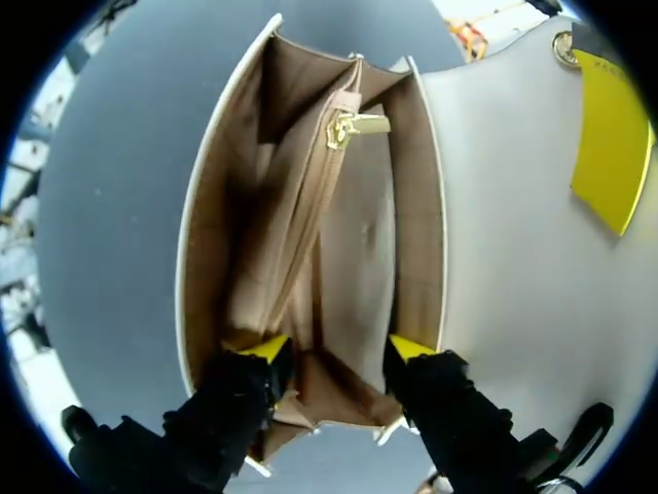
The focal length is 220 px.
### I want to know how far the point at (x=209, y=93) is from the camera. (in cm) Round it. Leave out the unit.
12

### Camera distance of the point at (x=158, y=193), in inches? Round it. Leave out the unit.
5

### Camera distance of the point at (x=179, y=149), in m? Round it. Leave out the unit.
0.12

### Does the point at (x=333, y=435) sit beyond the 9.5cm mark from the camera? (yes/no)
yes

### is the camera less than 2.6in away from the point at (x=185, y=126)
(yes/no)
no

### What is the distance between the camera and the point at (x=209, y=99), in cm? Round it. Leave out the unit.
13

